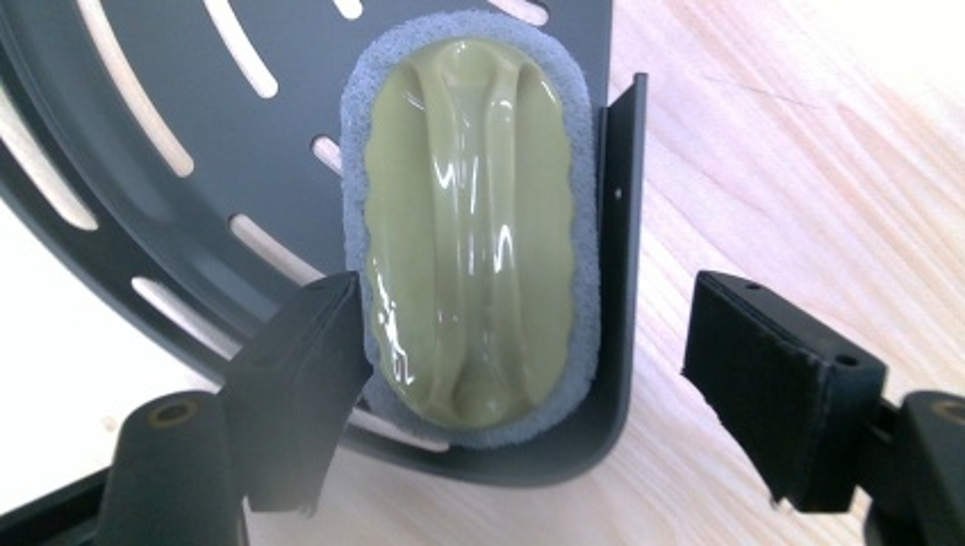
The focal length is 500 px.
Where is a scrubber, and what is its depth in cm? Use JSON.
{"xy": [474, 228], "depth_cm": 13.7}
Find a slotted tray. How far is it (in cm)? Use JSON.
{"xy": [149, 214], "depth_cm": 17.2}
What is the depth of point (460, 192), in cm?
13.6
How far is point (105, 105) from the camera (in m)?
0.170
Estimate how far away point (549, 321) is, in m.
0.146
